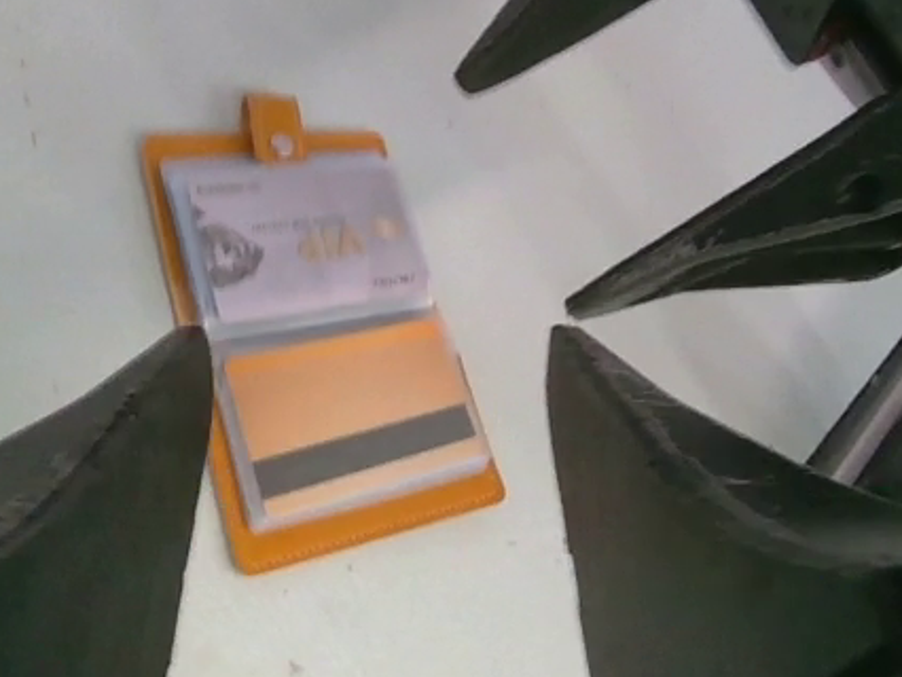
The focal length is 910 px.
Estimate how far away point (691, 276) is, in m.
0.215
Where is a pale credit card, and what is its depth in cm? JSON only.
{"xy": [305, 248], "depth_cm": 33.3}
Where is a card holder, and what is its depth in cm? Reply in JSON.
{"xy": [348, 447], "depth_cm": 30.9}
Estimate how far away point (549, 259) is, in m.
0.405
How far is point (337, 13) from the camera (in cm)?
41.0
